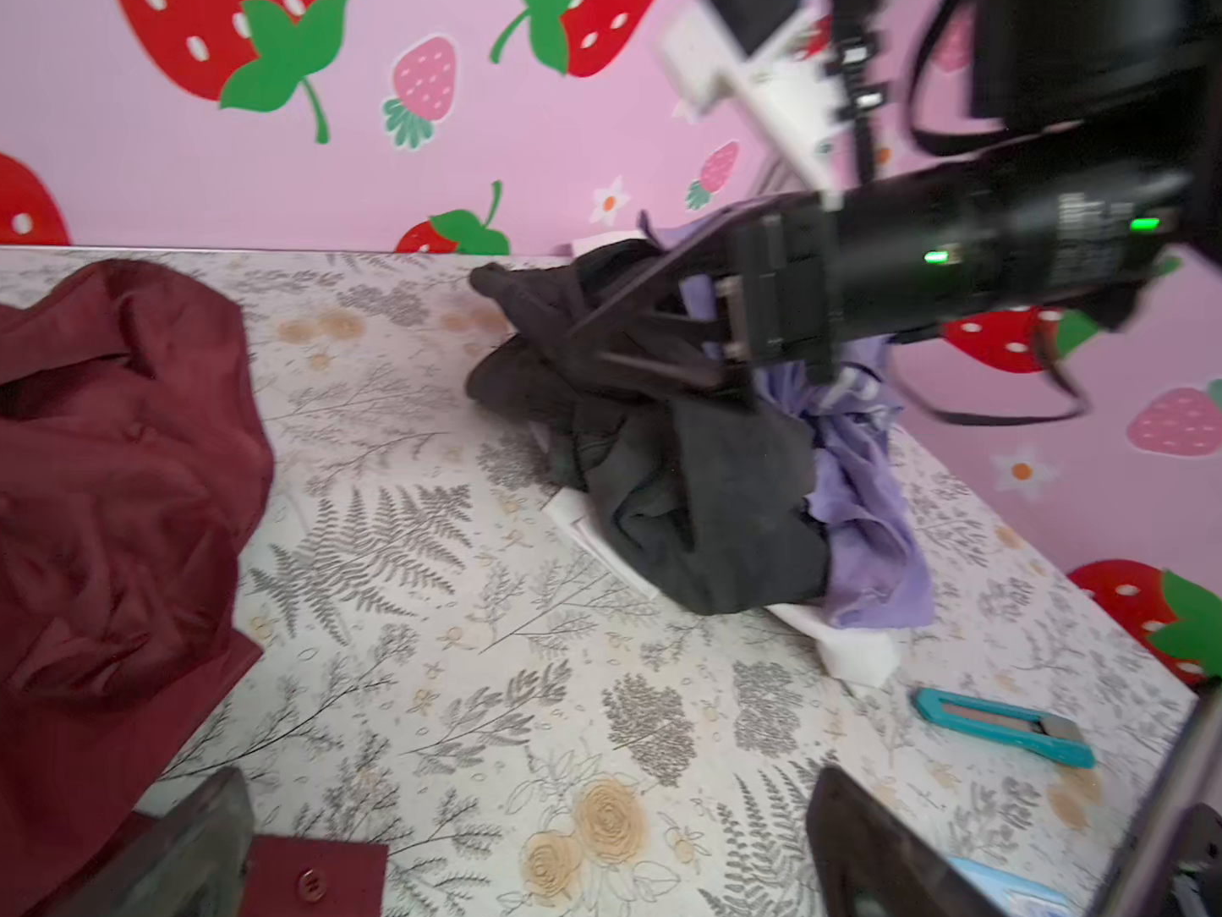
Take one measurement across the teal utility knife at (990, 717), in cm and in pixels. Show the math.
Actual size ~ 13.8 cm
Endpoints: (914, 694), (1091, 749)
Size in pixels = sqrt((1091 - 914)**2 + (749 - 694)**2) = 185 px
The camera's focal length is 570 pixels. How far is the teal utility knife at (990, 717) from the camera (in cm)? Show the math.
Distance = focal length * actual size / size in pixels = 570 * 13.8 / 185 = 42.5 cm
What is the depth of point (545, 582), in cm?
38.2
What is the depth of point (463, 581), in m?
0.366
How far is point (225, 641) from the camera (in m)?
0.262
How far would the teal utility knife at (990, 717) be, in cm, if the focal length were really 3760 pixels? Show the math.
Distance = focal length * actual size / size in pixels = 3760 * 13.8 / 185 = 280.5 cm
